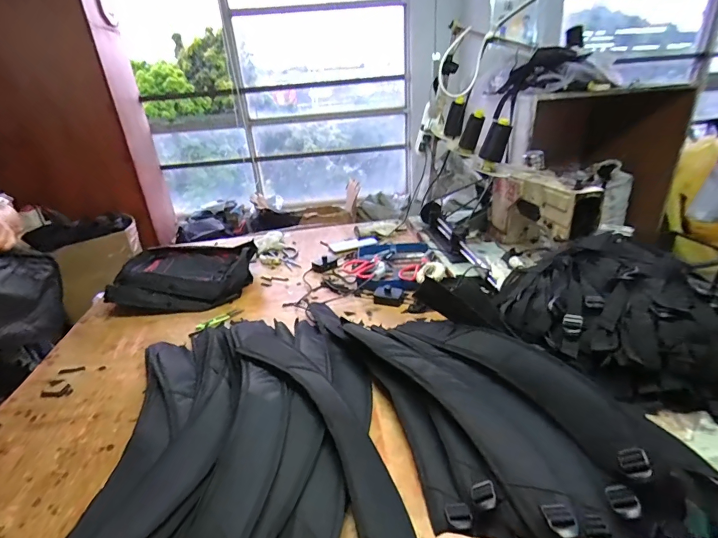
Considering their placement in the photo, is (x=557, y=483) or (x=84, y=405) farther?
(x=84, y=405)

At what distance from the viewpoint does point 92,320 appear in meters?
1.011

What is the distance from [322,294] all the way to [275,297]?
0.130 m

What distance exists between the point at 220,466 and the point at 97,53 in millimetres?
2596

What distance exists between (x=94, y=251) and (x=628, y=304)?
2.269 meters

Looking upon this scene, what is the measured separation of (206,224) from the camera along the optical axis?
7.770 ft

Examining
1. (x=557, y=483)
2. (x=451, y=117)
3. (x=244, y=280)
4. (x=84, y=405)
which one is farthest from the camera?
(x=451, y=117)

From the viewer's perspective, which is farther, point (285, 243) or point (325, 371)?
point (285, 243)

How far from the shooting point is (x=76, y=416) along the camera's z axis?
707mm

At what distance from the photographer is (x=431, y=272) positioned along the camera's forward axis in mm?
1002

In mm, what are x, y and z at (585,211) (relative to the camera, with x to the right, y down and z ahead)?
(563, -143, 943)

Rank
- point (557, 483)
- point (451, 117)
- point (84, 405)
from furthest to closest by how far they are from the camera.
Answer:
point (451, 117)
point (84, 405)
point (557, 483)

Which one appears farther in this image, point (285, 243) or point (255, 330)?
point (285, 243)

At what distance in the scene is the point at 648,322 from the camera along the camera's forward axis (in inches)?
24.70

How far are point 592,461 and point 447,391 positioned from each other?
0.209 metres

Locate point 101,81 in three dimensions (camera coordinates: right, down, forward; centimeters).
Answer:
(-152.9, -111.7, 225.0)

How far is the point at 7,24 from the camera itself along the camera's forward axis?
1.907 m

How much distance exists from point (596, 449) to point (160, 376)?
70.7 cm

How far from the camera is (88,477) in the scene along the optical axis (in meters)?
0.584

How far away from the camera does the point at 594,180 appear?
2099 mm

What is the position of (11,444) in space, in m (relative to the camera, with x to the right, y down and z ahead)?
(-0.602, 0.304, 0.657)

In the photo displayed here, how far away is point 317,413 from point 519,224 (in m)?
0.925

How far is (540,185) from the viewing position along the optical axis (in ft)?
3.390
